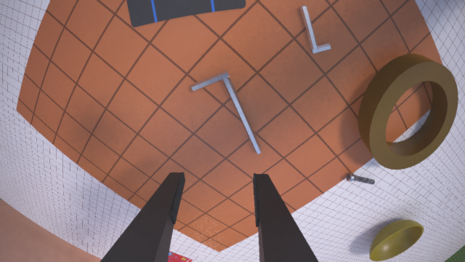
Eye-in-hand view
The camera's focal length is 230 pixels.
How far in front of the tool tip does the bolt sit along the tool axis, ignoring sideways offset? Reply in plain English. Close to 6.2 centimeters.
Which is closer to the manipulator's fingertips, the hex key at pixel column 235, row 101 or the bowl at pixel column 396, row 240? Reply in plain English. The closer one is the hex key.
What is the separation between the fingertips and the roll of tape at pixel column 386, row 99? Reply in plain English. Distance is 13.7 centimeters.
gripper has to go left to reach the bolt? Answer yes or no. no
